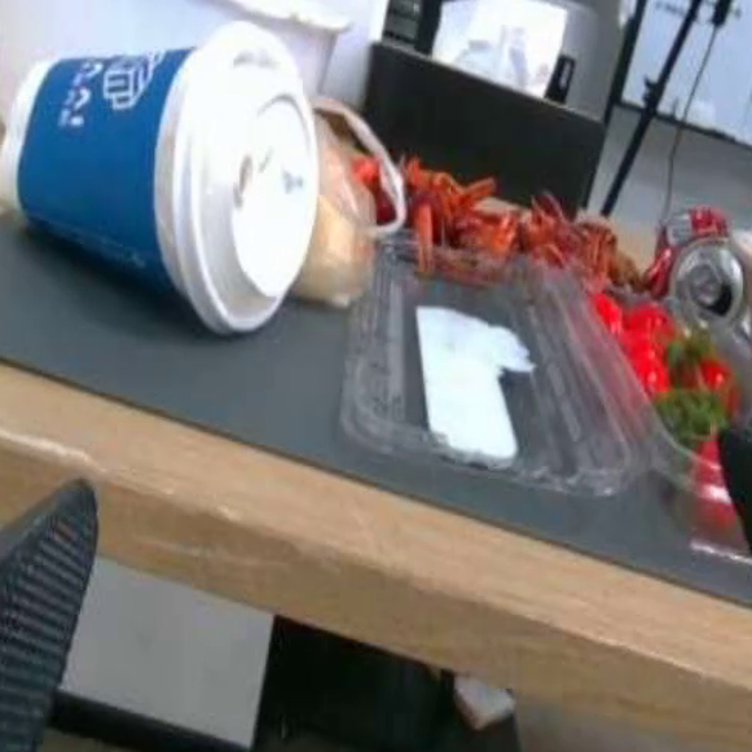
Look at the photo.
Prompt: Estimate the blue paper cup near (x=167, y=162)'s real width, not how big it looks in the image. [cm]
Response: Approximately 11.8 cm.

